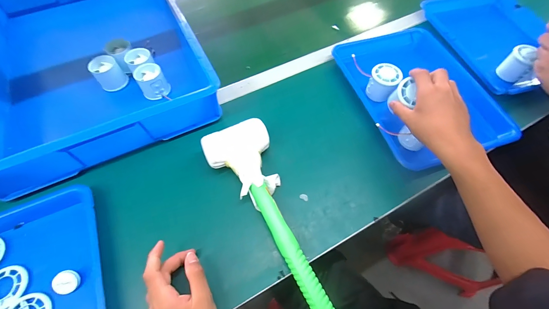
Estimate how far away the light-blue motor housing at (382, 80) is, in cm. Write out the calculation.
Endpoints: (394, 64), (370, 99)
Real span ≈ 8.5 cm
Span in pixels = √((394 − 370)² + (99 − 64)²) = 42 px
Focal length ≈ 250 px
Distance from the camera = focal length × real span / span in pixels = 250 × 8.5 / 42 = 50.6 cm
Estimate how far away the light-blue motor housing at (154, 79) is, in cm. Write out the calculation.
Endpoints: (142, 64), (162, 98)
Real span ≈ 8.2 cm
Span in pixels = √((162 − 142)² + (98 − 64)²) = 39 px
Distance from the camera = focal length × real span / span in pixels = 250 × 8.2 / 39 = 52.6 cm
